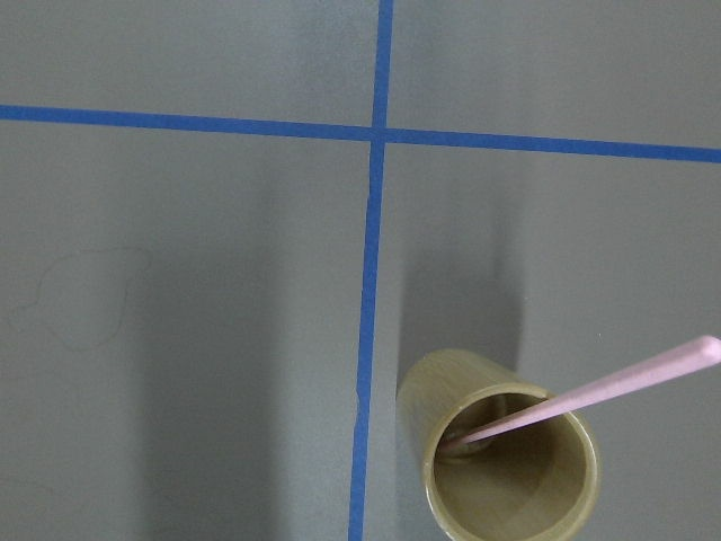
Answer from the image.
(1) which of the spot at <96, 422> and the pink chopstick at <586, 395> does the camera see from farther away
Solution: the spot at <96, 422>
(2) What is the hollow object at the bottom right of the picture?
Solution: A tan cup
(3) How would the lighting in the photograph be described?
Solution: Dim, with soft shadows
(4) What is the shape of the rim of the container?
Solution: Round
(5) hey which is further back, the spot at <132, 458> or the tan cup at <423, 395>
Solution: the spot at <132, 458>
